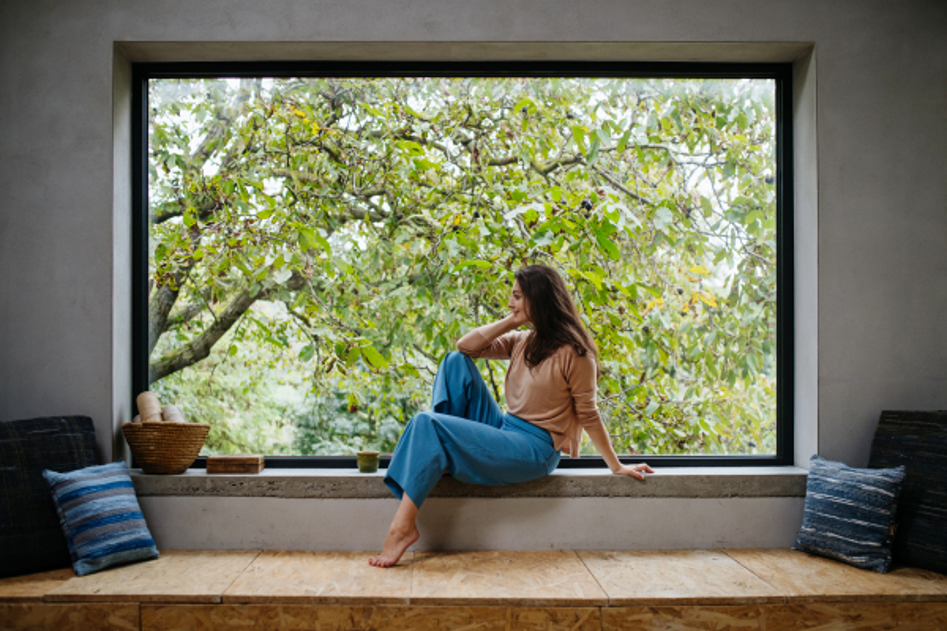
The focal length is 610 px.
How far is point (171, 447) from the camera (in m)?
2.434
